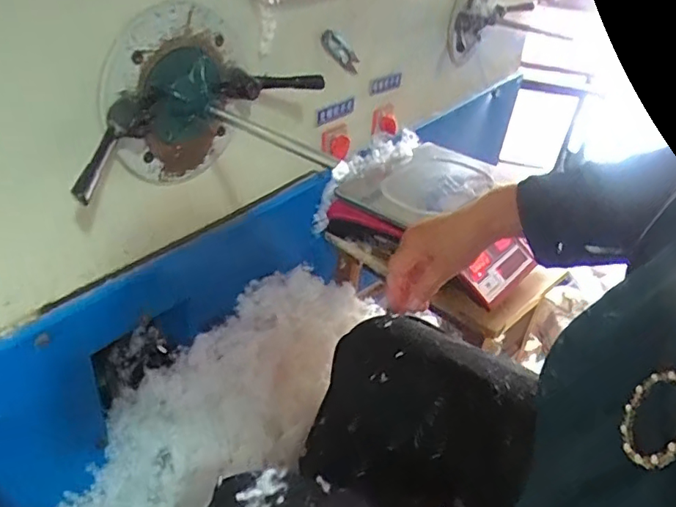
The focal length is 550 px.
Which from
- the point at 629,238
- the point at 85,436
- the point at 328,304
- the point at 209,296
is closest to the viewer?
the point at 629,238

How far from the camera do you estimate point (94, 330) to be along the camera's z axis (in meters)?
0.643

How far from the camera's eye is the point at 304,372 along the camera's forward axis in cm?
80.2

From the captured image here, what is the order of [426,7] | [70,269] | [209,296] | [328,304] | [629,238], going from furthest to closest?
[426,7] > [328,304] > [209,296] > [70,269] > [629,238]

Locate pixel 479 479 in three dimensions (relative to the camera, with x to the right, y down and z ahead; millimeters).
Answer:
(134, 214, 517)

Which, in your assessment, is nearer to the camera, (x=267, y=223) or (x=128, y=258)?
(x=128, y=258)

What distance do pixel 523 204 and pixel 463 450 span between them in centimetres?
24.4

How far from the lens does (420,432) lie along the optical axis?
557 millimetres

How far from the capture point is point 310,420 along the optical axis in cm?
78.7

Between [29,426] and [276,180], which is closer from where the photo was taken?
[29,426]

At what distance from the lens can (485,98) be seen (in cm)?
138.7

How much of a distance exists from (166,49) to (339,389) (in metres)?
0.427

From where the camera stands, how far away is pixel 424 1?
3.361ft

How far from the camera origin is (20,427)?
0.619 metres

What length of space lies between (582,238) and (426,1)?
68.9 cm

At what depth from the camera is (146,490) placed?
0.722 metres

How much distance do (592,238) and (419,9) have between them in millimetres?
673

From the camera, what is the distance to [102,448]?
2.386ft

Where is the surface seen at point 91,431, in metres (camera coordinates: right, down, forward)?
(-0.319, 0.231, 0.706)

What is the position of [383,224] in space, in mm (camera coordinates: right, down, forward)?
(72, -46, 875)

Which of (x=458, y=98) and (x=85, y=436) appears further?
(x=458, y=98)

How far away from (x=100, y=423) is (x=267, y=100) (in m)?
0.474

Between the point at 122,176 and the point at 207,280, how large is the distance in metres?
0.237
